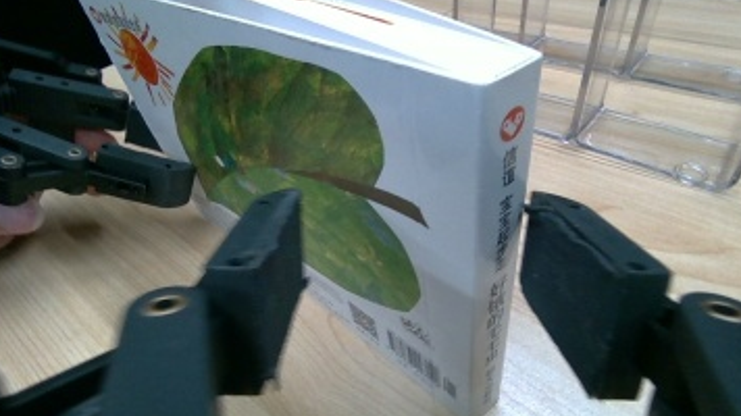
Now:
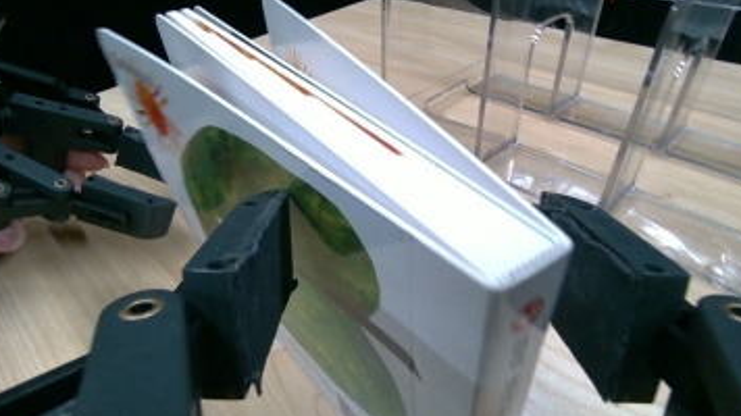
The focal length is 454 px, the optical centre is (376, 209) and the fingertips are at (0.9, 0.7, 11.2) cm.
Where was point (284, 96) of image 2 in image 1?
[277, 2]
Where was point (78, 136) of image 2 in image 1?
[83, 112]
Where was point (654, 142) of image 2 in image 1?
[616, 68]
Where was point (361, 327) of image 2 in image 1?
[368, 201]
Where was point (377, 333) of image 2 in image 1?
[384, 199]
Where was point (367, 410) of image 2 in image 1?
[378, 300]
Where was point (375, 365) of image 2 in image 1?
[385, 237]
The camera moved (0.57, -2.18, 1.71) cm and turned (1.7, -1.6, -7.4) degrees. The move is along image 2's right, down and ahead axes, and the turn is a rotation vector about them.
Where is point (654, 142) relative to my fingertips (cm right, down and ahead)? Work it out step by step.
Same point in image 1: (616, 68)
Lens distortion: small
With the camera's turn undone = (616, 68) rotated by (-1.7, 1.6, 7.4) degrees = (646, 114)
Shift in y = 114 − 142 = -28 px
Pixels from centre = 114 − 209 = -95 px
Depth = (focal length × move down − pixels from centre × move ahead) / shift = (454 × (-2.18) − (-95) × 1.71) / (-28) = (-989.72 − (-162.45)) / (-28) = -827.27 / (-28) = 29.5 cm
Right of the camera ≈ 18.2 cm
Down from the camera ≈ -4.4 cm
Offset = (right, down, depth) − fingertips = (18.2, -4.4, 29.5) − (0.9, 0.7, 11.2) = (17.3, -5.1, 18.3) cm
Between the fingers? no
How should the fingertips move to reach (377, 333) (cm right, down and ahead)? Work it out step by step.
Same point in image 1: (384, 199)
Lens distortion: small
With the camera's turn undone = (384, 199) rotated by (-1.7, 1.6, 7.4) degrees = (397, 214)
Shift in y = 214 − 333 = -119 px
Pixels from centre = 214 − 209 = 5 px
Depth = (focal length × move down − pixels from centre × move ahead) / shift = (454 × (-2.18) − 5 × 1.71) / (-119) = (-989.72 − 8.55) / (-119) = -998.27 / (-119) = 8.4 cm
Right of the camera = (x − centre x) × depth / focal length = (377 − 376) × 8.4 / 454 = 0.0 cm
Down from the camera = (y − centre y) × depth / focal length = (333 − 209) × 8.4 / 454 = 2.3 cm
Offset = (right, down, depth) − fingertips = (0.0, 2.3, 8.4) − (0.9, 0.7, 11.2) = (-0.9, 1.6, -2.8) cm
Between the fingers? maybe
